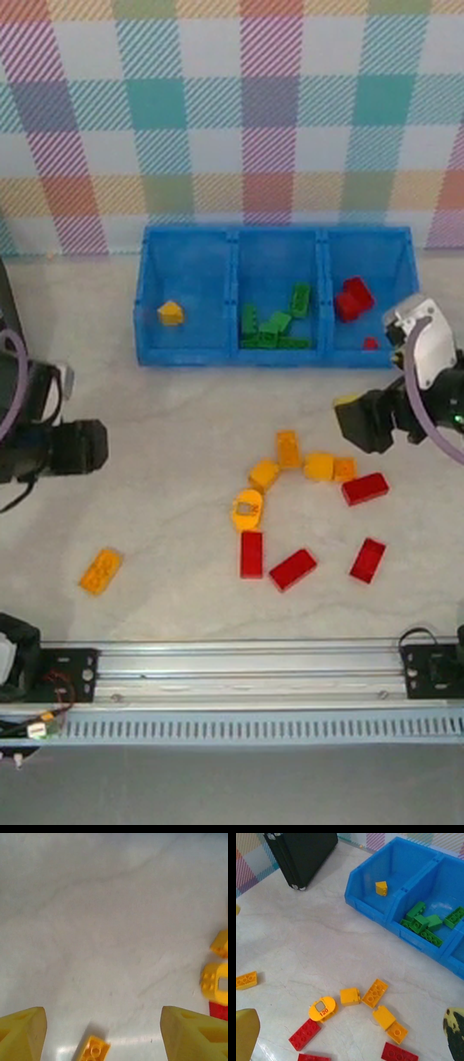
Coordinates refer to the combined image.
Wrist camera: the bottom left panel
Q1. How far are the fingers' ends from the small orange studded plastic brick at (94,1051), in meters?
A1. 0.202 meters.

